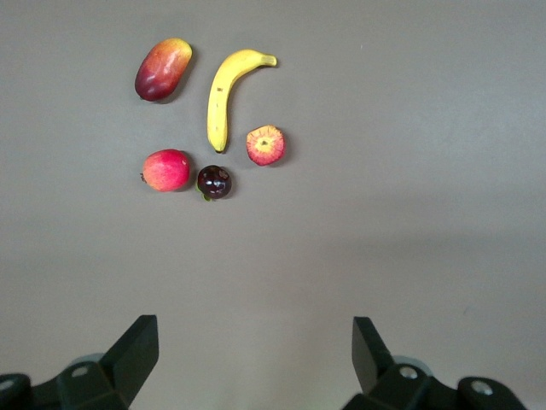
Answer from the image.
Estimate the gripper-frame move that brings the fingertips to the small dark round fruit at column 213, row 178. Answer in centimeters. left by 9.8 cm, up by 7.7 cm, forward by 41.9 cm
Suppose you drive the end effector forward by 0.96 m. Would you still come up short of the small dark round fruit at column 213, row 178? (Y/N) N
